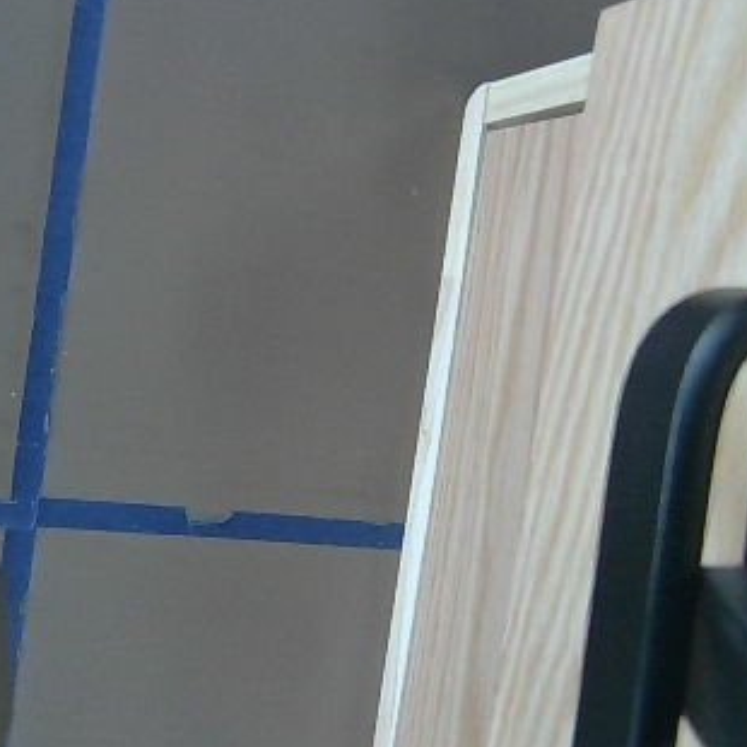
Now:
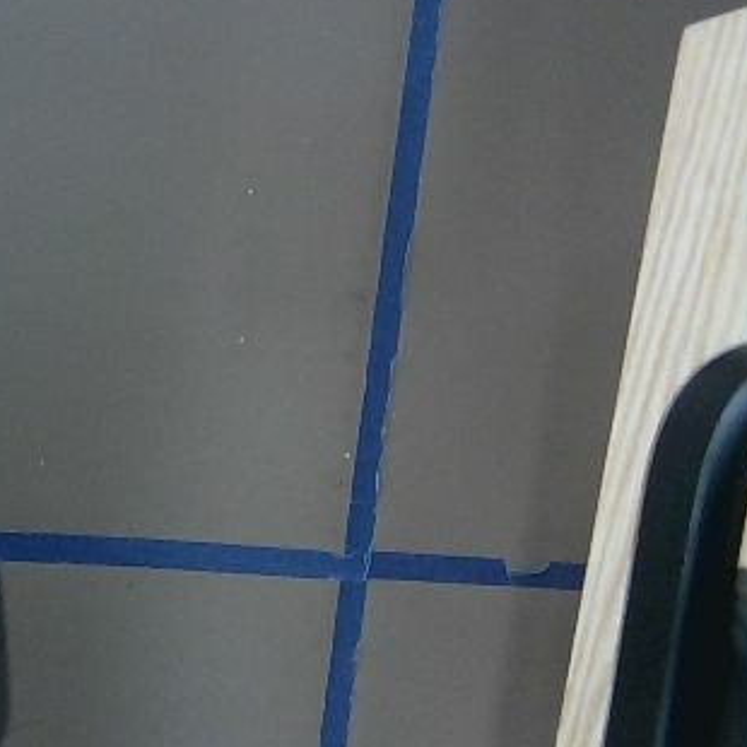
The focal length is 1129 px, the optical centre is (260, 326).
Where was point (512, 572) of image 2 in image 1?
[194, 521]
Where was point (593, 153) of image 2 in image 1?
[276, 89]
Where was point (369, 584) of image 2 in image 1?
[38, 532]
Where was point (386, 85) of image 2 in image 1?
[55, 7]
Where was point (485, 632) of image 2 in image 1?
[165, 584]
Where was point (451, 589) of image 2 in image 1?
[129, 538]
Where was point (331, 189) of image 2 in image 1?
out of view
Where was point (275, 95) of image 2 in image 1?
out of view
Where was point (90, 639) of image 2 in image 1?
out of view
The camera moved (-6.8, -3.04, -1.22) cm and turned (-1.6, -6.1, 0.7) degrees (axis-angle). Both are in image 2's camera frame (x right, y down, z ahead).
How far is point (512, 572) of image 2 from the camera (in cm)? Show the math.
Same point in image 1: (194, 521)
Lens distortion: small
Without the rotation = (194, 521) rotated by (1.6, 6.1, -0.7) degrees = (317, 489)
Shift in x = 317 − 512 = -195 px
Pixels from centre = 317 − 260 = 57 px
Depth = (focal length × move right − pixels from centre × move ahead) / shift = (1129 × (-6.8) − 57 × (-1.22)) / (-195) = (-7677.2 − (-69.54)) / (-195) = -7607.66 / (-195) = 39.0 cm
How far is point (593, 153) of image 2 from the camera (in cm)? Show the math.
Same point in image 1: (276, 89)
Lens distortion: small
Without the rotation = (276, 89) rotated by (1.6, 6.1, -0.7) degrees = (394, 53)
Shift in x = 394 − 593 = -199 px
Pixels from centre = 394 − 260 = 134 px
Depth = (focal length × move right − pixels from centre × move ahead) / shift = (1129 × (-6.8) − 134 × (-1.22)) / (-199) = (-7677.2 − (-163.48)) / (-199) = -7513.72 / (-199) = 37.8 cm
